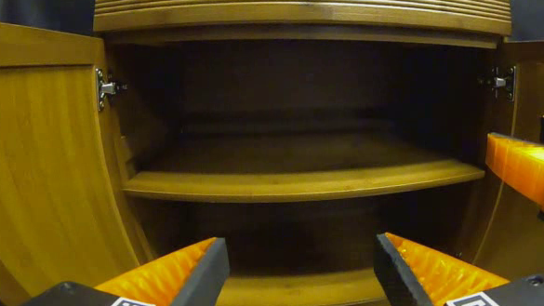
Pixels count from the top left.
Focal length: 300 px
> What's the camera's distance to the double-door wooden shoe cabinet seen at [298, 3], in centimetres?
Maybe 27.6 centimetres.
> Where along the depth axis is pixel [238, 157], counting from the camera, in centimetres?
Around 54.1 centimetres.
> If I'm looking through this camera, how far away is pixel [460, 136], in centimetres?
Close to 44.4 centimetres.
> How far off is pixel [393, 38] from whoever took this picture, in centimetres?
Roughly 30.3 centimetres from the viewpoint.
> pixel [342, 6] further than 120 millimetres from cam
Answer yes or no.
Yes
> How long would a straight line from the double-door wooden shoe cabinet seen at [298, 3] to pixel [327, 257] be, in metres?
About 0.610 metres.
